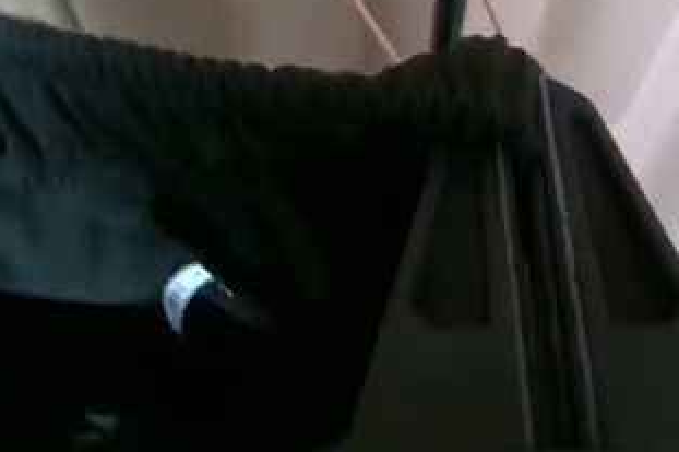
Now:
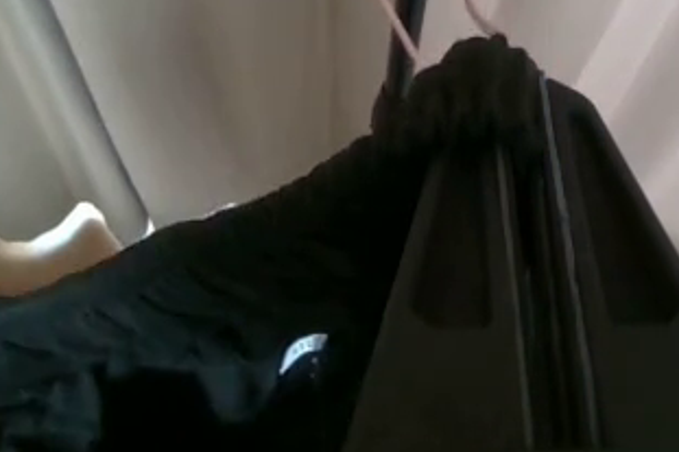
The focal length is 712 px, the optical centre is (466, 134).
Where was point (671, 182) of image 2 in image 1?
out of view
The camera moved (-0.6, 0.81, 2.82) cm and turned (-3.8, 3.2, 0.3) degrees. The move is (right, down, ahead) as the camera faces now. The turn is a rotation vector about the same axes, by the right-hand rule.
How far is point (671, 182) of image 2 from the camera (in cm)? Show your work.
In image 1: out of view, so can't triangulate
Depth by eye ≈ 103.6 cm
